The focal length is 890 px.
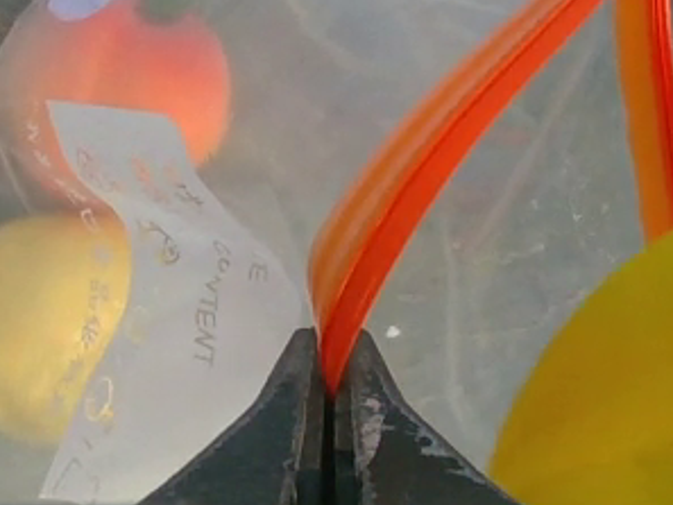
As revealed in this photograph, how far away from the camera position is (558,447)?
12.1 centimetres

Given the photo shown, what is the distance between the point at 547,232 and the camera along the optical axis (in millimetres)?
486

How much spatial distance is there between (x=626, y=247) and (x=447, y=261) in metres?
0.130

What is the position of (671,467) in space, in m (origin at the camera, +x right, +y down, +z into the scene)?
(0.041, 0.026, 0.107)

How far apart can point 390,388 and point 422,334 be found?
334 mm

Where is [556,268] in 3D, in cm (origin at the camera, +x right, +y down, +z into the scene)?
(12.2, 0.9, 49.1)

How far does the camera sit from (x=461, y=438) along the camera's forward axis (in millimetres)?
463

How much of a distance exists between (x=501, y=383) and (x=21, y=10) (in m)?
0.299

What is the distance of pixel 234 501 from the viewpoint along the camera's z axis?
0.081m

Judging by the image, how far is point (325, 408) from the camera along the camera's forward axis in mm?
113

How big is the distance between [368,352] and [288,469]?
0.046 meters

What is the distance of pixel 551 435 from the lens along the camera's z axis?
12.4cm

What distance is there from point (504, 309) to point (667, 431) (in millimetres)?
369

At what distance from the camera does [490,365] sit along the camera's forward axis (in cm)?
47.1

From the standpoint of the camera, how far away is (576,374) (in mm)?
128

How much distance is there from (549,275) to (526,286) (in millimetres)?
17

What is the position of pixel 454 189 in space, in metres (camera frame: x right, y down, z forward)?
(0.061, -0.033, 0.454)

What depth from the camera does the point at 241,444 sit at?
9.6 cm
